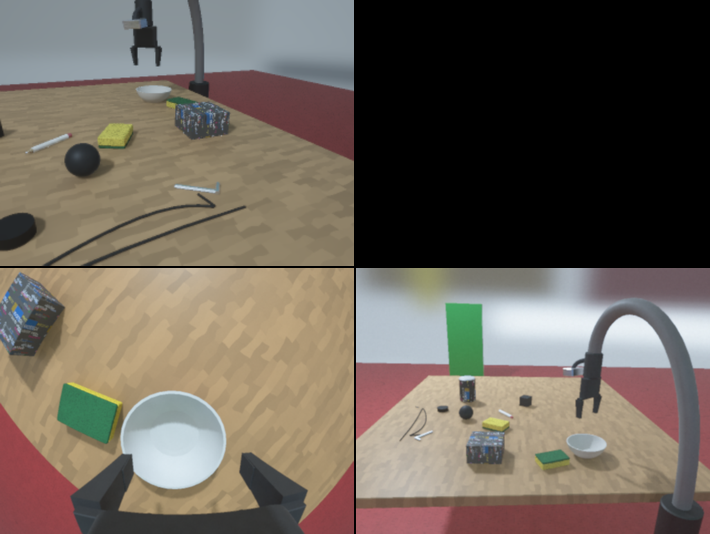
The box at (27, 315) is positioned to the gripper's left.
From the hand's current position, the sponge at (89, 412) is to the left.
